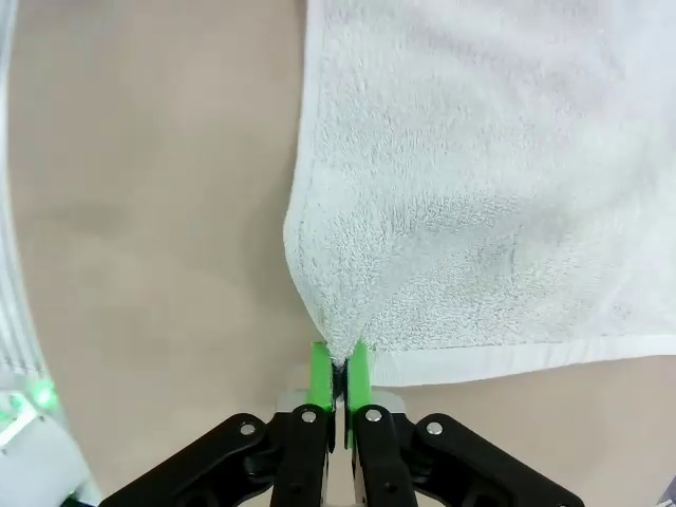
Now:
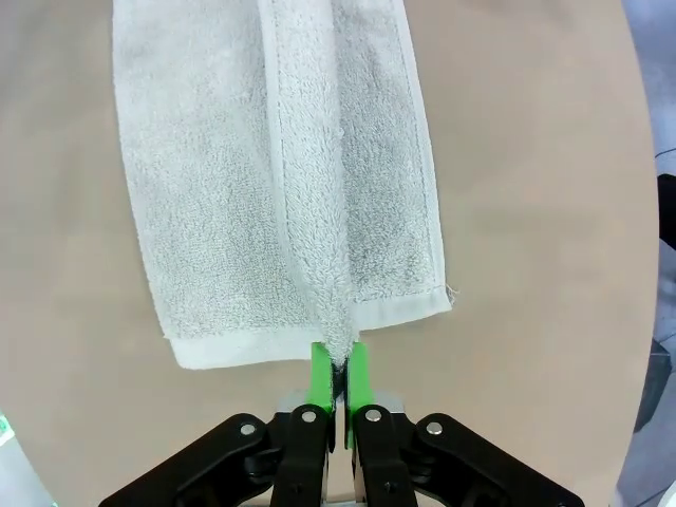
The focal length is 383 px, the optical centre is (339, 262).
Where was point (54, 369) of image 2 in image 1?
[210, 409]
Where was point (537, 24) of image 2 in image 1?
out of view
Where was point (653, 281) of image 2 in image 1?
out of view
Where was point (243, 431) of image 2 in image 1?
on the gripper
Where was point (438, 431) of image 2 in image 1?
on the gripper
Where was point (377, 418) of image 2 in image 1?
on the gripper
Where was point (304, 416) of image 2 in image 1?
on the gripper
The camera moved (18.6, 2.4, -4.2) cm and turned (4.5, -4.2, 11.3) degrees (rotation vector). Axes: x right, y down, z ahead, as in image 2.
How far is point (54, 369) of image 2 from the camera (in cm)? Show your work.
Same point in image 1: (210, 409)
Lens distortion: too large to triangulate
Depth by eye ~ 23.4 cm
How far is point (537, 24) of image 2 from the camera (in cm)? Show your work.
Same point in image 1: out of view, so can't triangulate
Depth by eye ~ 18.7 cm
